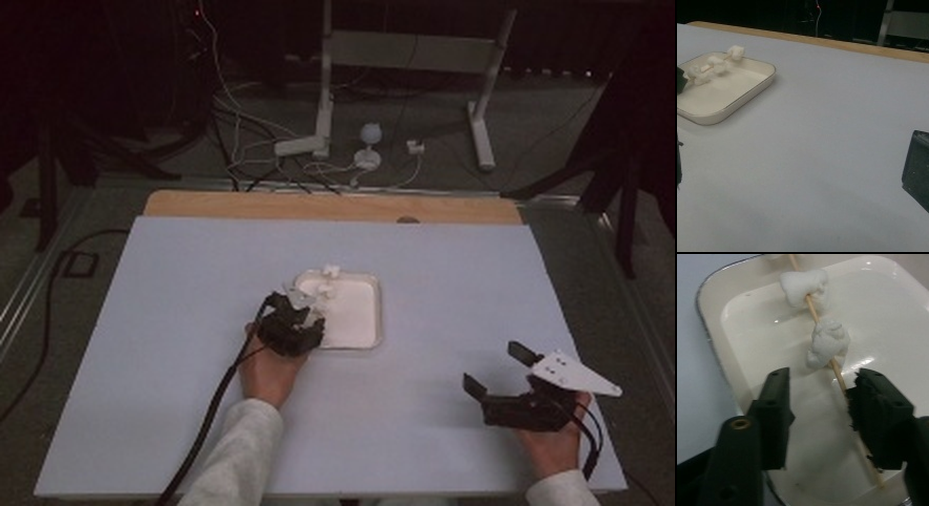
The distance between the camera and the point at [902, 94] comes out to 12 inches.
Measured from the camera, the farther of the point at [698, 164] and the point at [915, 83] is the point at [915, 83].
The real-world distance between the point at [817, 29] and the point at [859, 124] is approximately 70 inches.
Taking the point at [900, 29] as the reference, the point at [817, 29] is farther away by 10 inches.
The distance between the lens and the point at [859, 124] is 10 inches.
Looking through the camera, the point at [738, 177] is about 8 inches away.
